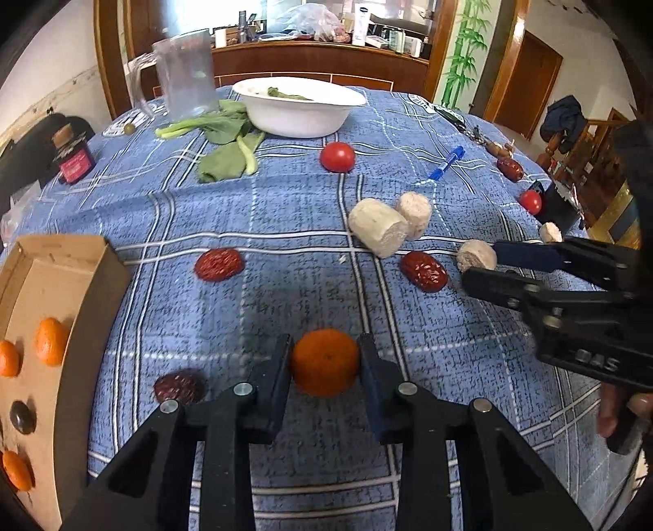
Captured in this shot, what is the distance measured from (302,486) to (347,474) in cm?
2.2

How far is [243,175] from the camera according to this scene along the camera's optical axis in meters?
0.206

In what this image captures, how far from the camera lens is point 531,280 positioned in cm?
9.6

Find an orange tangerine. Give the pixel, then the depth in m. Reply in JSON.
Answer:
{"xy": [325, 363], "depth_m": 0.097}

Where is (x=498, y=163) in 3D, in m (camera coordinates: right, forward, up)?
(0.255, 0.277, 0.164)

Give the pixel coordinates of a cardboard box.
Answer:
[61, 281]

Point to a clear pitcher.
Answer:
[186,75]

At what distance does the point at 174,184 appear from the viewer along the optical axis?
0.186 meters

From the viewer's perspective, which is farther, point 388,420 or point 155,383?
point 155,383

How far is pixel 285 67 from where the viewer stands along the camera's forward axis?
1.957ft

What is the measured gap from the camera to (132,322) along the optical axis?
122 millimetres

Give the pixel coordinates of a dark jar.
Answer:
[72,157]

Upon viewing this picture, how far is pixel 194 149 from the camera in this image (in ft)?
0.748

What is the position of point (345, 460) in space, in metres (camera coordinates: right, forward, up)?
(0.010, 0.097, -0.089)

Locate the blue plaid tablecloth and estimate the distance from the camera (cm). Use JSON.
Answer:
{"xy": [285, 213], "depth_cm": 18.2}

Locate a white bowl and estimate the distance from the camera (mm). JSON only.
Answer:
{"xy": [300, 106], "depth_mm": 197}

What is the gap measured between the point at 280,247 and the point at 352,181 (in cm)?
8.4

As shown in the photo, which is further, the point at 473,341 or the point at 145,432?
the point at 473,341

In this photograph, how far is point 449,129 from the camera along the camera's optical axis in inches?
12.60

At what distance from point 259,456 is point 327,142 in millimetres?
282

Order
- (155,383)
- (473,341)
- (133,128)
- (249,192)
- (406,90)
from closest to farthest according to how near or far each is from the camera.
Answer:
(155,383)
(473,341)
(249,192)
(133,128)
(406,90)

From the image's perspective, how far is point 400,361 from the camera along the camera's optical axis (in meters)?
0.128

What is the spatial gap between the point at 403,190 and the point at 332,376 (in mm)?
172
